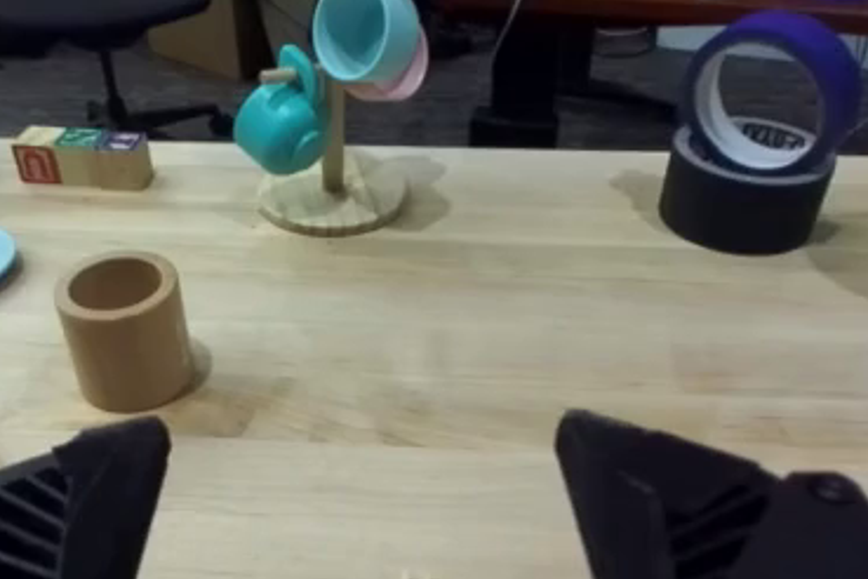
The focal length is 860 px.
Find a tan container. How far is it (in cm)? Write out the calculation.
Location: (118, 297)
Edges: (69, 343), (184, 320)
Size in pixels = √((184 - 69)² + (343 - 320)²) = 117 px
Physical size ≈ 5.4 cm
Distance from the camera = focal length · physical size / size in pixels = 860 · 5.4 / 117 = 39.7 cm
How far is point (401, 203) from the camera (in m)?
0.564
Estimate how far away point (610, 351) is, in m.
0.453
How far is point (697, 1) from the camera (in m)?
1.204
